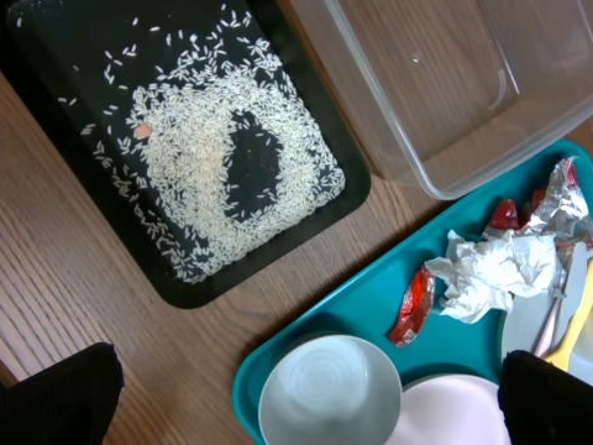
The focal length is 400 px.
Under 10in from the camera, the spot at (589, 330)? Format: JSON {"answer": false}
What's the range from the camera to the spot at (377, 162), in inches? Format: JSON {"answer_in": 14.1}
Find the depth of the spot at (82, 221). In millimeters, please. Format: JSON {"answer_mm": 324}
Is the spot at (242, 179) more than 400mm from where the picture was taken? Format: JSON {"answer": false}
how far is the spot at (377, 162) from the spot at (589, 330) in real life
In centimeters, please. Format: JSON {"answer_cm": 27.6}
